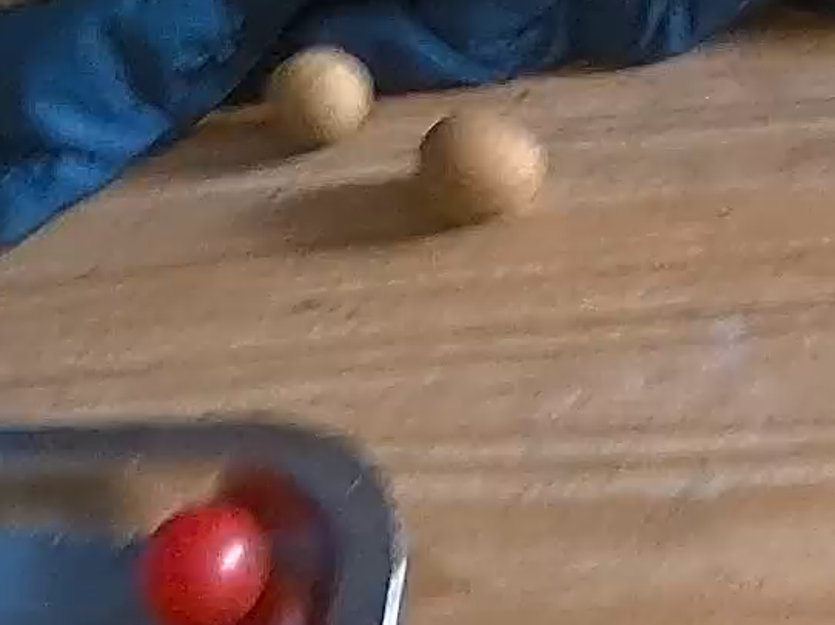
If you stood facing the lens, would the small round brown fruit @ <479, 163> be on your right compared to the red cherry tomato @ <205, 559>?
no
If you nudge a selection box from the red cherry tomato @ <205, 559> to the small round brown fruit @ <479, 163> on this image using arrow keys, do you press right or left?
right
